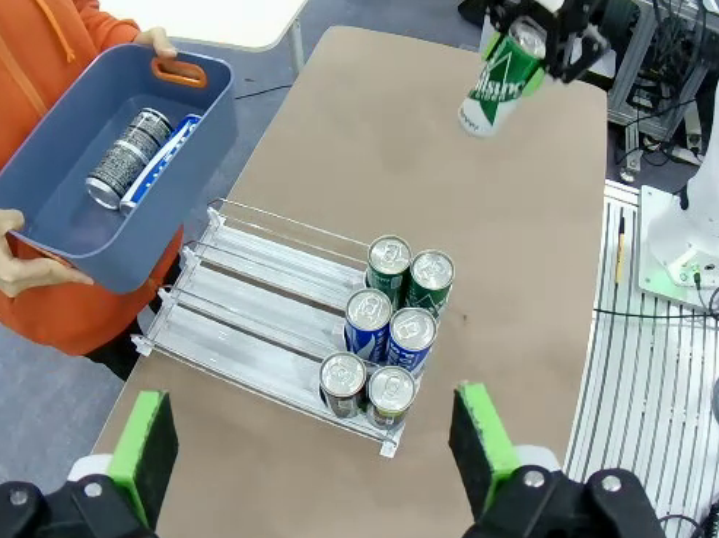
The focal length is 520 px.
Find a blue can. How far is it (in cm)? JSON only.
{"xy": [368, 311], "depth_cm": 56.9}
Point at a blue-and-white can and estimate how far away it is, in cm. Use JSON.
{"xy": [414, 328], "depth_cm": 55.6}
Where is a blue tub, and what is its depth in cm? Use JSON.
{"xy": [115, 248], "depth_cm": 47.1}
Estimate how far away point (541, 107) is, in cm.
90.9
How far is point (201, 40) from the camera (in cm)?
108.6
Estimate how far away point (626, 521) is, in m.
0.075
